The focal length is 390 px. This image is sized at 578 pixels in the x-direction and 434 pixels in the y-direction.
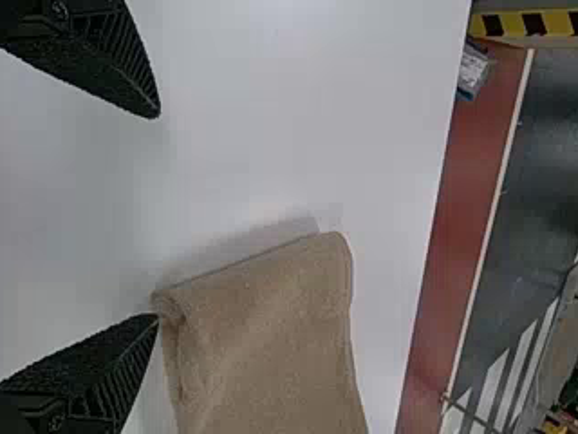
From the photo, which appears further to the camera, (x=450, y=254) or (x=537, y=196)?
(x=537, y=196)

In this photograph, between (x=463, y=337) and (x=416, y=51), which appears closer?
(x=416, y=51)

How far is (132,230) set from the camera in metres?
0.263

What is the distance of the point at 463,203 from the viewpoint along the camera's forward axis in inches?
96.40

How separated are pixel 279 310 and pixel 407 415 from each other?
3091 mm

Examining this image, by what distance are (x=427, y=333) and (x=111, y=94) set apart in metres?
2.851

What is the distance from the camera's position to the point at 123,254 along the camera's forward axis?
264 mm

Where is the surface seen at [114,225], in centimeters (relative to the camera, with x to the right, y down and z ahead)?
(-11.0, 0.5, 25.5)

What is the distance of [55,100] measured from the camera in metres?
0.214

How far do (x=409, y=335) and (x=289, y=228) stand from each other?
0.338 m

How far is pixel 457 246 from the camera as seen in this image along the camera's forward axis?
2.590m

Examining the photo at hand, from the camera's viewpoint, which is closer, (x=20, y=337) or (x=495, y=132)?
(x=20, y=337)

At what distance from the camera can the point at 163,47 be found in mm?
239

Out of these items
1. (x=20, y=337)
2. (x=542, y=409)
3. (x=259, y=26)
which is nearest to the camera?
(x=20, y=337)

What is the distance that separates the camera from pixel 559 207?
4.091 m

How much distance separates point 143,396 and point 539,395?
831.1cm

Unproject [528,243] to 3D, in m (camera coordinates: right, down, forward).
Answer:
(2.384, 0.261, 3.726)

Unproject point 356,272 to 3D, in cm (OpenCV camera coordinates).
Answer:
(7.8, 6.3, 44.4)

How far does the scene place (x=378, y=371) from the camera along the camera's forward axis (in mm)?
557

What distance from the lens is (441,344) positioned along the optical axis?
9.616 ft

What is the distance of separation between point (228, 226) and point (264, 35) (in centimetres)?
14.4

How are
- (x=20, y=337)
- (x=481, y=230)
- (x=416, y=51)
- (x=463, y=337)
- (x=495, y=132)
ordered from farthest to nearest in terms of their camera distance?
(x=463, y=337) → (x=481, y=230) → (x=495, y=132) → (x=416, y=51) → (x=20, y=337)

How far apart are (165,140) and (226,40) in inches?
3.07
